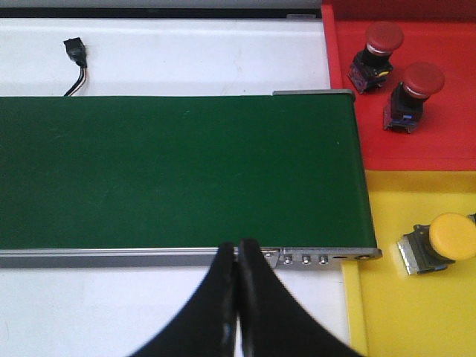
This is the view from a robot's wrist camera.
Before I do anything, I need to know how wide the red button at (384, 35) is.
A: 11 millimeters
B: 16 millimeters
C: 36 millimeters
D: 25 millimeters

C

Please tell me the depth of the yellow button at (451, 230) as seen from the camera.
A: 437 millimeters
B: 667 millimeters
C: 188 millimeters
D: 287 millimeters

D

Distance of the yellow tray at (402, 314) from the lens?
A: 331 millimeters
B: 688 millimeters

A

